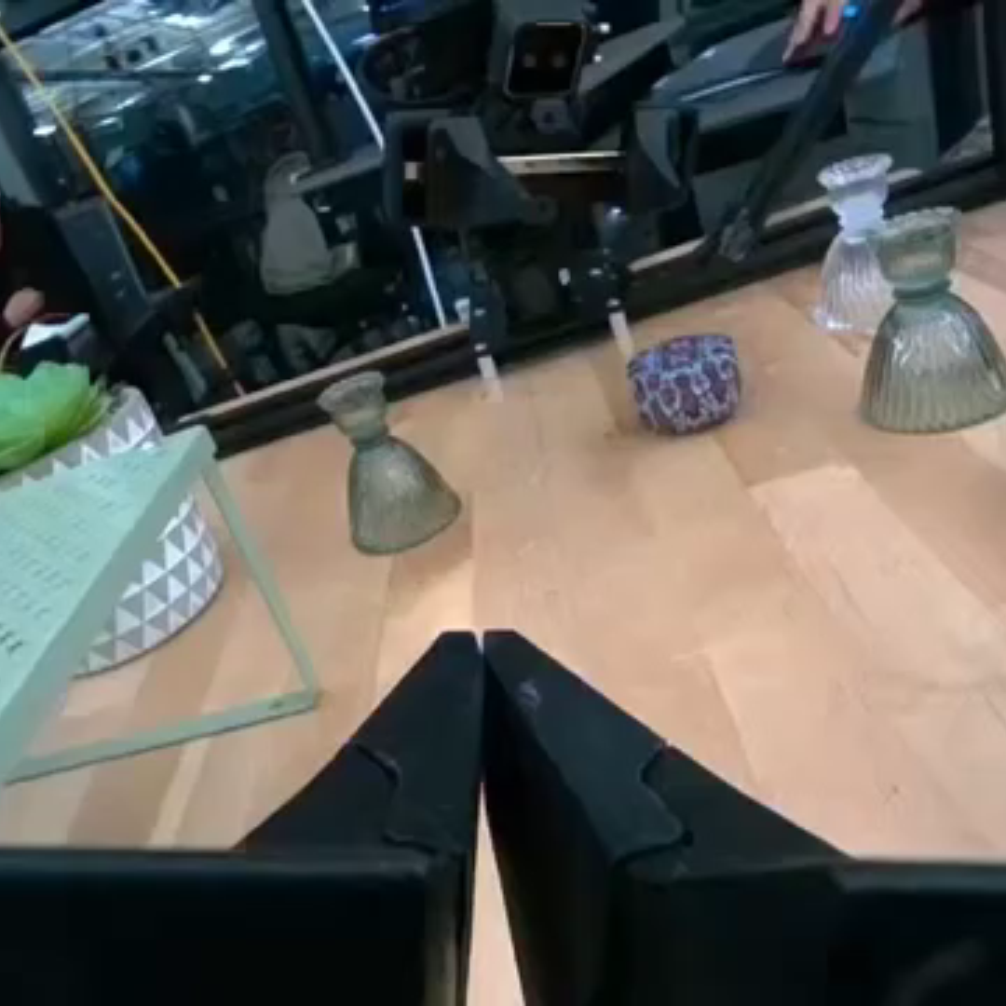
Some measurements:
The breadth of the small purple patterned holder is about 5.8 cm.
Straight-line distance, the small purple patterned holder located at (680, 373) to the white patterned pot located at (171, 591): 31.7 cm.
